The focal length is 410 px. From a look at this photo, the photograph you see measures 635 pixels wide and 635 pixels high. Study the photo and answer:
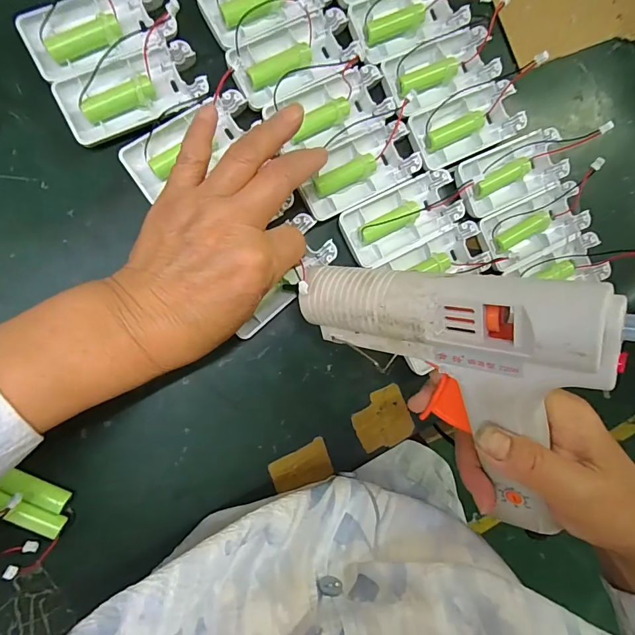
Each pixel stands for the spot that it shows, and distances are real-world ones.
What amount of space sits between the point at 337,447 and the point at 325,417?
0.96 inches

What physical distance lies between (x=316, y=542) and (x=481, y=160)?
0.959 ft

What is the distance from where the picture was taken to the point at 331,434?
1.034 feet

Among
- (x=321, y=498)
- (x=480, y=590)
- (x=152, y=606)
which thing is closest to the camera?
(x=152, y=606)

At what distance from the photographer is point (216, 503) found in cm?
30.0

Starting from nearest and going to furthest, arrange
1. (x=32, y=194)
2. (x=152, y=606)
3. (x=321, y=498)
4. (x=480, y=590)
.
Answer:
(x=152, y=606) < (x=480, y=590) < (x=321, y=498) < (x=32, y=194)

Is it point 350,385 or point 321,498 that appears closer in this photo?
point 321,498

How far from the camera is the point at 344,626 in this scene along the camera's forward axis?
0.191 m

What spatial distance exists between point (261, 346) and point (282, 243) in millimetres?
101

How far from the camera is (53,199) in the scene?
0.932ft

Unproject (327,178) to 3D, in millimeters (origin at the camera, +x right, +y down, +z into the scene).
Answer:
(7, -101, 301)

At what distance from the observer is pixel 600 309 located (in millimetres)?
169

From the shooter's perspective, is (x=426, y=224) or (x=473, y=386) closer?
(x=473, y=386)

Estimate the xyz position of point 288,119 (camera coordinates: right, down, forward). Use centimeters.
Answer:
(-1.7, -11.4, 23.9)

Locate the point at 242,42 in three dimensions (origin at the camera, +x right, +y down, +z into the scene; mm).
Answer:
(-53, -195, 293)

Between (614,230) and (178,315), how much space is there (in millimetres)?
364

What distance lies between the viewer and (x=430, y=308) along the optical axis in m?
0.213

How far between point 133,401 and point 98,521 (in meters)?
0.088

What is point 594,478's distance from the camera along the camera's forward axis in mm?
210

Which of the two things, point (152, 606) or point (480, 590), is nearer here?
point (152, 606)

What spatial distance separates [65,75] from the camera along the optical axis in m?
0.274

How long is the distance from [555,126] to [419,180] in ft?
0.391

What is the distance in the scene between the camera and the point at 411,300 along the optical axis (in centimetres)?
21.9
